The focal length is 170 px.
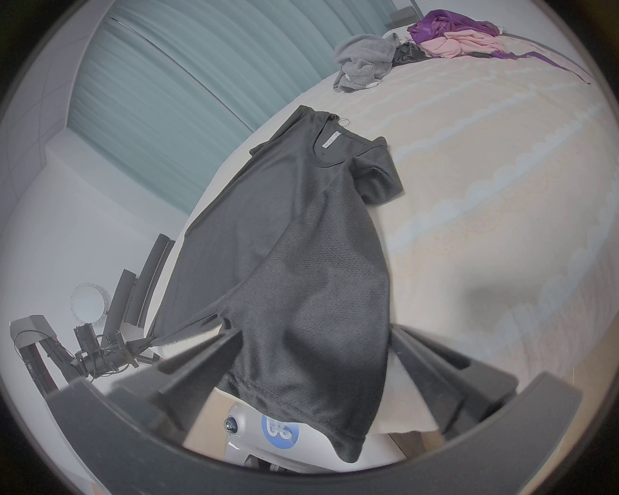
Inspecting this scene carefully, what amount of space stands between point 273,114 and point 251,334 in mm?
1685

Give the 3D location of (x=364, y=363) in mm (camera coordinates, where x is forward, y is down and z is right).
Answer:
(74, 60, 29)

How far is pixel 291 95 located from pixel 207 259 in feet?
5.01

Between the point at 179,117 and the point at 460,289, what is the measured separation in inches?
84.16

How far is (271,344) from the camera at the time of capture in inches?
4.24

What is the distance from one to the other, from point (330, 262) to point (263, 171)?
0.930 feet

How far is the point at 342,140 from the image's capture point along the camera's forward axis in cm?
19.6

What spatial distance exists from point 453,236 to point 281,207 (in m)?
0.17

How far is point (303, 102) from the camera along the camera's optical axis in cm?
58.3

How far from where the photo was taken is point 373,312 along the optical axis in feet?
0.28

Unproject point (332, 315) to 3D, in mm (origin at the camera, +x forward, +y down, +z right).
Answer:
(95, 40, 14)

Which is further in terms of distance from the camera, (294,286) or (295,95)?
(295,95)

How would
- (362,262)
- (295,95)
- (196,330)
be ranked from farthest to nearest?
1. (295,95)
2. (196,330)
3. (362,262)

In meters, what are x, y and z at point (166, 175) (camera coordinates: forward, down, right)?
(1.624, -0.923, -1.826)

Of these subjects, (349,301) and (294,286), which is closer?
(349,301)

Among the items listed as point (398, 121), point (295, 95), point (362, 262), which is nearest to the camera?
point (362, 262)

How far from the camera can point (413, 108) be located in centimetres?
15.1

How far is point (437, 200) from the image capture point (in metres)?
0.09

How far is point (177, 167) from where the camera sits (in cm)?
156.8

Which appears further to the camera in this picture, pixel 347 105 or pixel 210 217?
pixel 210 217

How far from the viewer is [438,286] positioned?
7.4 centimetres

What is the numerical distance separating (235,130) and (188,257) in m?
1.52

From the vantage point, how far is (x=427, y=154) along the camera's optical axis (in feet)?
0.37
